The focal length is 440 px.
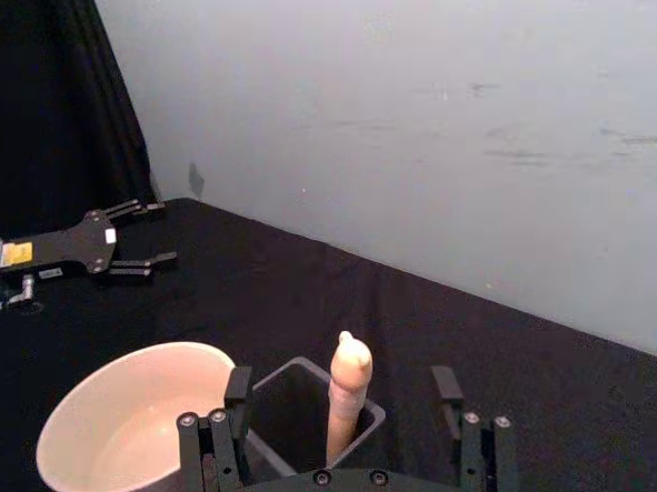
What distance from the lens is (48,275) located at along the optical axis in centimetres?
39.1

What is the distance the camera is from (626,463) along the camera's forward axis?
295 mm

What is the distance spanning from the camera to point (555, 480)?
0.29m

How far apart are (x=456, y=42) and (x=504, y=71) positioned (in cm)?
5.2

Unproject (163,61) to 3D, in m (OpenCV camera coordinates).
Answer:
(-0.298, -0.334, 0.780)

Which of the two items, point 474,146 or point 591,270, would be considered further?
point 474,146

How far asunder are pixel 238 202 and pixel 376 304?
406 millimetres

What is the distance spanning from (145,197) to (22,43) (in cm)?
38.2

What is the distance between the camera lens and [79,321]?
1.766 feet

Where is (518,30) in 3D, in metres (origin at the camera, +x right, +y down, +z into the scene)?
(0.153, -0.174, 0.352)

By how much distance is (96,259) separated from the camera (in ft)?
1.28

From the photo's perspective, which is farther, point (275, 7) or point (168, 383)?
point (275, 7)

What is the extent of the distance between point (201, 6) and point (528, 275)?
0.58 m

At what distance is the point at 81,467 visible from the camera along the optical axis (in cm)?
28.9

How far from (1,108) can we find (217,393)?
859mm

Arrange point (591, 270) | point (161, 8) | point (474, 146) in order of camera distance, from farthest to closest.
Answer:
1. point (161, 8)
2. point (474, 146)
3. point (591, 270)

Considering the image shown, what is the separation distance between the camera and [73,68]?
905mm

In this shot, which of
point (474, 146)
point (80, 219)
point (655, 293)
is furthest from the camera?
point (80, 219)

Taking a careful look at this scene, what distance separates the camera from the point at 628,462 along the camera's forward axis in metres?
0.29

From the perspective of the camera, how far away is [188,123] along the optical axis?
810 millimetres

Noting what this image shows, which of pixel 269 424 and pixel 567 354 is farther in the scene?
pixel 567 354

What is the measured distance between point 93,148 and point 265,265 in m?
0.63

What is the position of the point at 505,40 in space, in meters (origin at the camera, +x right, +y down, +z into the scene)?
(0.147, -0.171, 0.362)
